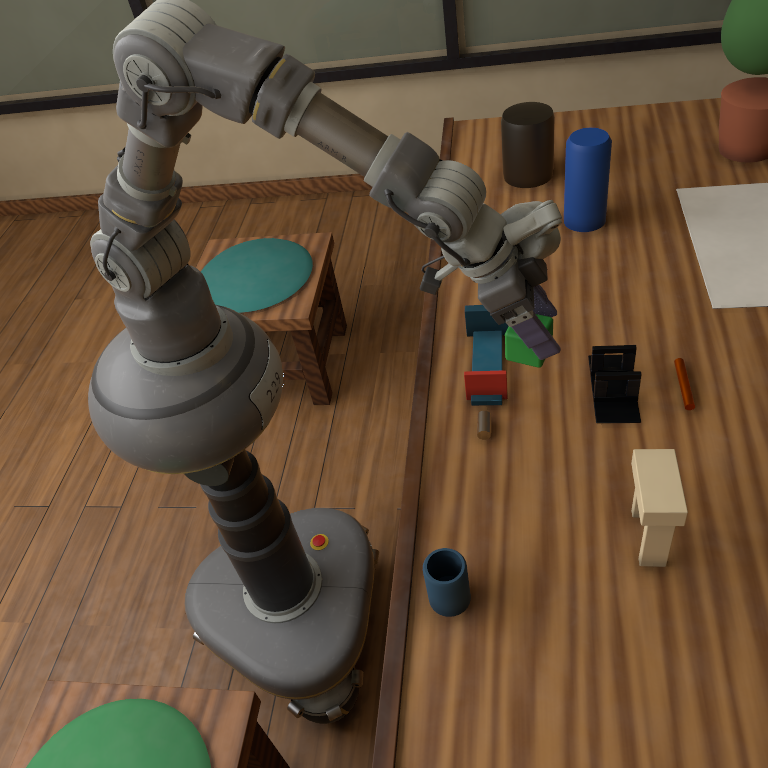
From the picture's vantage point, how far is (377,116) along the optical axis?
3.309 metres

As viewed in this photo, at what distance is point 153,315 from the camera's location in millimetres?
1107

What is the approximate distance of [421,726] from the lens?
1.029 meters

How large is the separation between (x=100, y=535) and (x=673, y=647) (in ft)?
6.012

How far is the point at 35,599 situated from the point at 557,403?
1695 millimetres

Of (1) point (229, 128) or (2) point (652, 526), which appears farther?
(1) point (229, 128)

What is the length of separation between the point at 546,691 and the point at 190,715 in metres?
0.773

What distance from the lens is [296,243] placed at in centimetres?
254.7

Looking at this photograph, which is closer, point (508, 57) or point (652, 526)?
point (652, 526)

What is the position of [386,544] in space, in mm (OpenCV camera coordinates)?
(7, 469, 2155)

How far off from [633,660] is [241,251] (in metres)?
1.914

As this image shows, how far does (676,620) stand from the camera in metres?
1.081

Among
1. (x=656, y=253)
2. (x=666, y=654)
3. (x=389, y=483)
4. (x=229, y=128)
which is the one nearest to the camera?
(x=666, y=654)

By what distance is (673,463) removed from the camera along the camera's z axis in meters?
1.088

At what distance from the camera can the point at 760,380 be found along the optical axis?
137.4cm

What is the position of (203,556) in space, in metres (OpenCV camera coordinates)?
(-0.543, 0.519, 2.219)

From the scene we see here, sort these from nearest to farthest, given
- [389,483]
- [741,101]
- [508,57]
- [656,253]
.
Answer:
[656,253] → [741,101] → [389,483] → [508,57]

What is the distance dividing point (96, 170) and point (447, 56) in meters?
1.835

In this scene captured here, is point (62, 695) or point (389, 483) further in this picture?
point (389, 483)

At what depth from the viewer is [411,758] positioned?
3.286ft

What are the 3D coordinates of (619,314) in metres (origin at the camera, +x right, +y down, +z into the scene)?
(0.497, -0.147, 1.555)

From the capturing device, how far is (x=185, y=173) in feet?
11.908

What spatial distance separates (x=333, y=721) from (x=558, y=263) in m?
1.203
